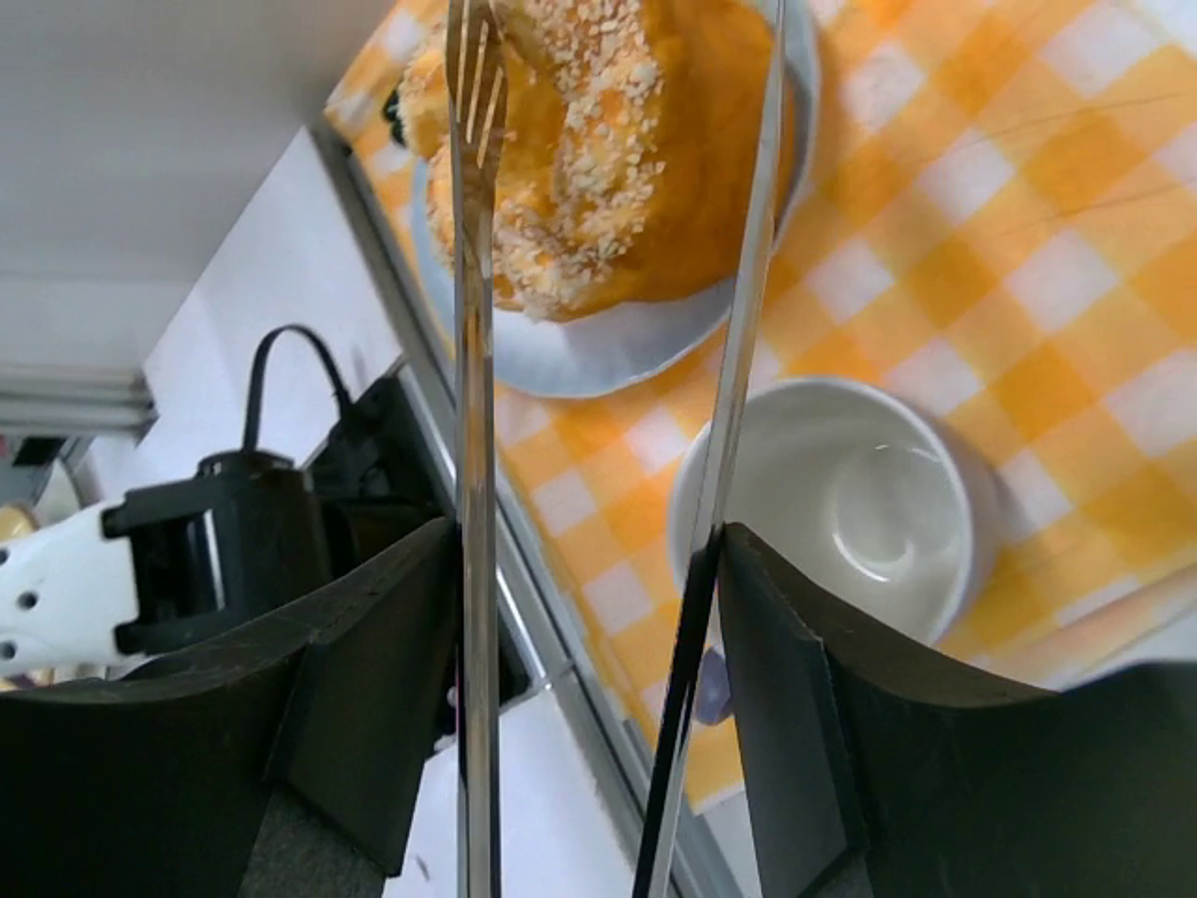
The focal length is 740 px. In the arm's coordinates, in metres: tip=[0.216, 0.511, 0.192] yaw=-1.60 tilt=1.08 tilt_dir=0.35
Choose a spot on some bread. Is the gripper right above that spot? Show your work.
Bread: pixel (633, 101)
Going straight down, the gripper lands at: (838, 525)
Offset right in the picture ≈ -0.022 m
Offset up in the picture ≈ 0.123 m
Picture right, in the arm's axes = (cos(yaw), sin(yaw)) = (cos(-1.60), sin(-1.60)) = (-0.029, -1.000)
Picture up, in the arm's axes = (-sin(yaw), cos(yaw)) = (1.000, -0.029)
Move = offset right × picture right + offset up × picture up = -0.022 × (-0.029, -1.000) + 0.123 × (1.000, -0.029) = (0.124, 0.018) m
Goal = tip + move = (0.216, 0.511) + (0.124, 0.018) = (0.340, 0.529) m
Length of the move = √(0.124² + 0.018²) = 0.125 m
Lined up (within 0.02 m)? 0.125 ≥ 0.02, so no
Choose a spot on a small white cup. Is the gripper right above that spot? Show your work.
Small white cup: pixel (870, 496)
Going straight down, the gripper lands at: (838, 525)
Offset right in the picture ≈ 0.013 m
Offset up in the picture ≈ 0.010 m
Picture right, in the arm's axes = (cos(yaw), sin(yaw)) = (cos(-1.60), sin(-1.60)) = (-0.029, -1.000)
Picture up, in the arm's axes = (-sin(yaw), cos(yaw)) = (1.000, -0.029)
Move = offset right × picture right + offset up × picture up = 0.013 × (-0.029, -1.000) + 0.010 × (1.000, -0.029) = (0.010, -0.013) m
Goal = tip + move = (0.216, 0.511) + (0.010, -0.013) = (0.226, 0.498) m
Length of the move = √(0.010² + (-0.013)²) = 0.016 m
Lined up (within 0.02 m)? 0.016 < 0.02, so yes
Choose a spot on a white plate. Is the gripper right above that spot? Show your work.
White plate: pixel (608, 350)
Going straight down, the gripper lands at: (838, 525)
Offset right in the picture ≈ -0.085 m
Offset up in the picture ≈ 0.072 m
Picture right, in the arm's axes = (cos(yaw), sin(yaw)) = (cos(-1.60), sin(-1.60)) = (-0.029, -1.000)
Picture up, in the arm's axes = (-sin(yaw), cos(yaw)) = (1.000, -0.029)
Move = offset right × picture right + offset up × picture up = -0.085 × (-0.029, -1.000) + 0.072 × (1.000, -0.029) = (0.074, 0.083) m
Goal = tip + move = (0.216, 0.511) + (0.074, 0.083) = (0.290, 0.594) m
Length of the move = √(0.074² + 0.083²) = 0.111 m
Lined up (within 0.02 m)? 0.111 ≥ 0.02, so no
